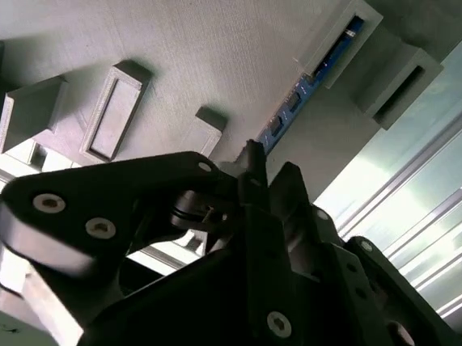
From end to end, how long is the grey moulded plastic holder tray at (128, 78), in inches?
Answer: 2.3 inches
please estimate depth for the grey moulded plastic holder tray at (128, 78)
I need it in inches.
Answer: 6.3 inches
